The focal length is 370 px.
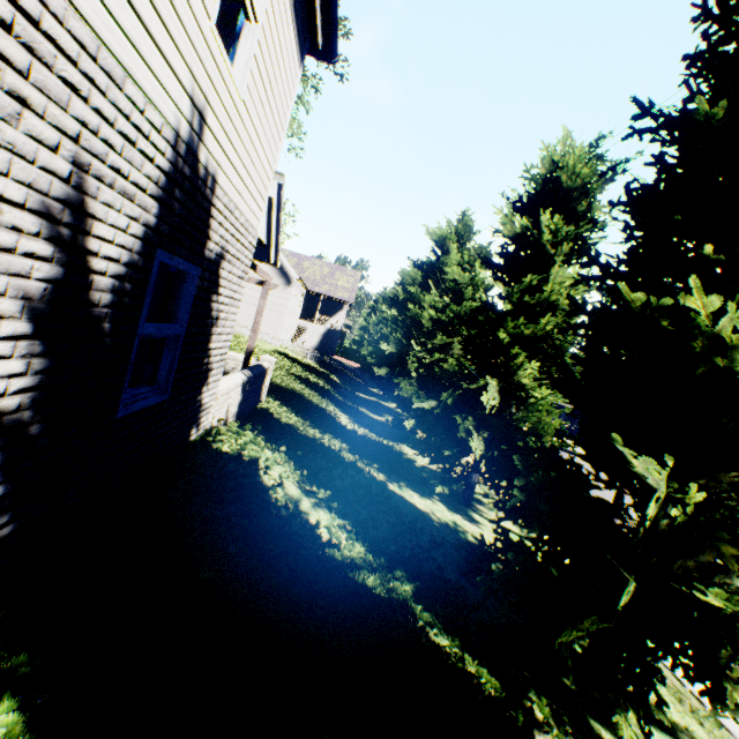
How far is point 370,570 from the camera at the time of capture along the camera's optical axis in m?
4.80

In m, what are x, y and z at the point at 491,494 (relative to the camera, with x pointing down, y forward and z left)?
(4.14, 12.21, -4.03)

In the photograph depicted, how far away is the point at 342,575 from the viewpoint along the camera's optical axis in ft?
14.5

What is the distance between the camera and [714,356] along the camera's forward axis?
3.86 meters

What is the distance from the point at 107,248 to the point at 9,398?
117 cm

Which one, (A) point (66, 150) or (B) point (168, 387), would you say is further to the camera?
(B) point (168, 387)

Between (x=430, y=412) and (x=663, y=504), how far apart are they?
22.2 feet

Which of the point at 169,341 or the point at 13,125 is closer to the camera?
the point at 13,125

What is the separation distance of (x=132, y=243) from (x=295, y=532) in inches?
145

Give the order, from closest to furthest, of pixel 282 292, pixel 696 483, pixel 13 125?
pixel 13 125 < pixel 696 483 < pixel 282 292

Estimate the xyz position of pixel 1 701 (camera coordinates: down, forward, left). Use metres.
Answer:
(1.63, 1.81, 1.80)

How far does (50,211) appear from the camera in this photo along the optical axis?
2.09 metres

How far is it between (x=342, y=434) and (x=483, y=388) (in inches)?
208

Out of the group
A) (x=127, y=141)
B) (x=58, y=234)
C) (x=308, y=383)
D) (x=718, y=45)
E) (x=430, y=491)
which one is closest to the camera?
(x=58, y=234)

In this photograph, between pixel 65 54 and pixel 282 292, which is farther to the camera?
pixel 282 292

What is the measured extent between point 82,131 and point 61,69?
0.30 metres

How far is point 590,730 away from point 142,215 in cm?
683

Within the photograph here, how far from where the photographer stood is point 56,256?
2.22 metres

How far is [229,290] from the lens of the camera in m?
5.57

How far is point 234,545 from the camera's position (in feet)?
12.4

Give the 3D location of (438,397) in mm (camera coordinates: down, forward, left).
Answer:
(809, 10562, -1964)

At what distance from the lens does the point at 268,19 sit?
4258 millimetres

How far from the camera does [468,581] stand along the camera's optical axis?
6348mm
